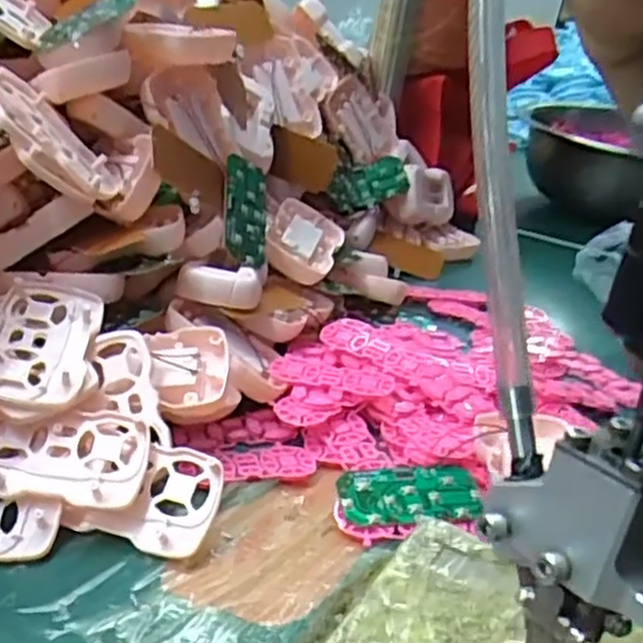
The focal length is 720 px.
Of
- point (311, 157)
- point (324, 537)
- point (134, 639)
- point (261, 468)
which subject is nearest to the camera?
point (134, 639)

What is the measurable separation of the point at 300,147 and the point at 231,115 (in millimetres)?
101

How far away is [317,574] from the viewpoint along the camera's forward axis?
333 mm

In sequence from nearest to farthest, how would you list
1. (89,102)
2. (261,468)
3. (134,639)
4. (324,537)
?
1. (134,639)
2. (324,537)
3. (261,468)
4. (89,102)

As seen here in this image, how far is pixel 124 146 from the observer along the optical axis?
0.461 metres

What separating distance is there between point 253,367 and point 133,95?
0.630 ft

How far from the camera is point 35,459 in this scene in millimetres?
336

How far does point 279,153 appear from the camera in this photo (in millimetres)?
600

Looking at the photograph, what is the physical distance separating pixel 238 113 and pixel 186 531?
33.0 centimetres

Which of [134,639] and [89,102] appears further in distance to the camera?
[89,102]

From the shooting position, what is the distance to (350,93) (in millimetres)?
704

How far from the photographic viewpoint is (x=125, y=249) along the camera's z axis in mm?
425

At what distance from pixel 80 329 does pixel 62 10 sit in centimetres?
28.1

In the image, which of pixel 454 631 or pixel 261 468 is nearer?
pixel 454 631

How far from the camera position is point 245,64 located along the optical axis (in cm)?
60.1

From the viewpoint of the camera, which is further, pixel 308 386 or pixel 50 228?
pixel 308 386

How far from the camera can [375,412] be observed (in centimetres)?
44.4

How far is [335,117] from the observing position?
27.09 inches

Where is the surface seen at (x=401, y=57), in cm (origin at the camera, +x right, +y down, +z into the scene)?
(7.3, -25.4, 76.3)

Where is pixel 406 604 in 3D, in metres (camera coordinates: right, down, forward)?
(0.035, 0.116, 0.290)

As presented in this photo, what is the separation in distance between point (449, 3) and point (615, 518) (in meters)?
0.720

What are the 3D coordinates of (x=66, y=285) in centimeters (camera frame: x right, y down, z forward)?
(-14.6, -2.1, 40.4)

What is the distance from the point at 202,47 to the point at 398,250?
316 mm
